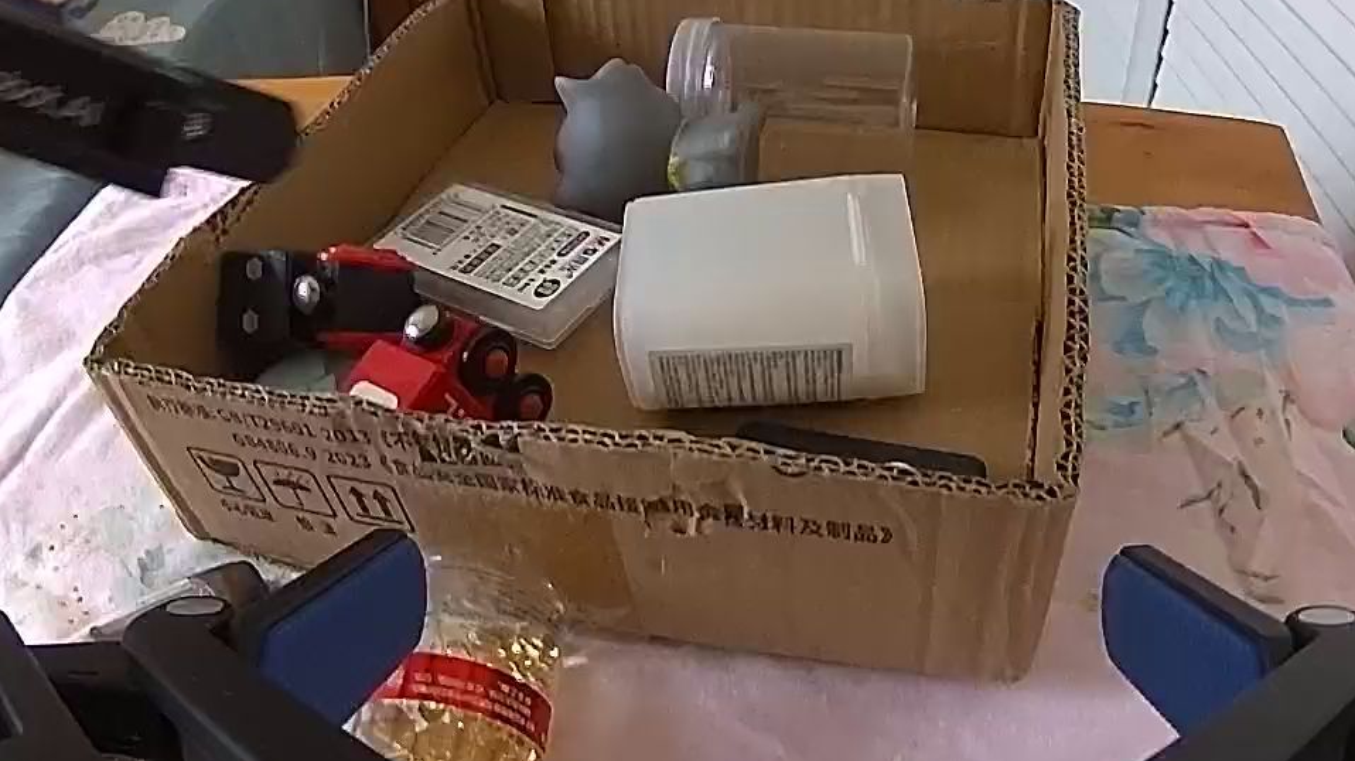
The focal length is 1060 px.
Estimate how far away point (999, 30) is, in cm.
38.8
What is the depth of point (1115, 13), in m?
0.940
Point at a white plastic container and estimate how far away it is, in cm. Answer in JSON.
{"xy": [770, 289], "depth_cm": 27.9}
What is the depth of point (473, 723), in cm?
20.5
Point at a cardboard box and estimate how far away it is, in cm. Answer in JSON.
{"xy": [593, 508], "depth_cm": 22.3}
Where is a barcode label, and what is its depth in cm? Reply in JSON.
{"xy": [508, 260], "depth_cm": 33.5}
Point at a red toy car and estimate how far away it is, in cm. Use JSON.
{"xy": [437, 367], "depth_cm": 25.2}
